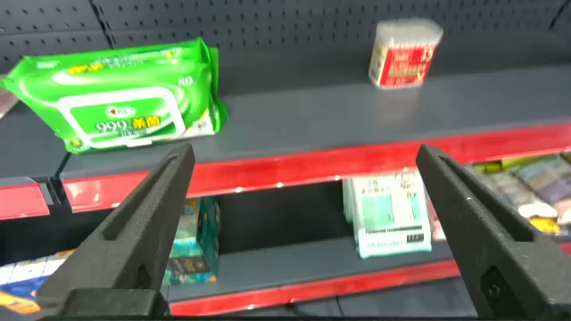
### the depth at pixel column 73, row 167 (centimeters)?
From the lens, pixel column 73, row 167 is about 36.0 cm away.

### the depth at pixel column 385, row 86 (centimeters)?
From the lens, pixel column 385, row 86 is about 45.5 cm away.

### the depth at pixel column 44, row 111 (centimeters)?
From the lens, pixel column 44, row 111 is about 32.5 cm away.

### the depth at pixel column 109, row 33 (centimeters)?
From the lens, pixel column 109, row 33 is about 53.2 cm away.

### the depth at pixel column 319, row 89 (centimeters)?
From the lens, pixel column 319, row 89 is about 46.3 cm away.

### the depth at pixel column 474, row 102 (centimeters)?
From the lens, pixel column 474, row 102 is about 43.0 cm away.

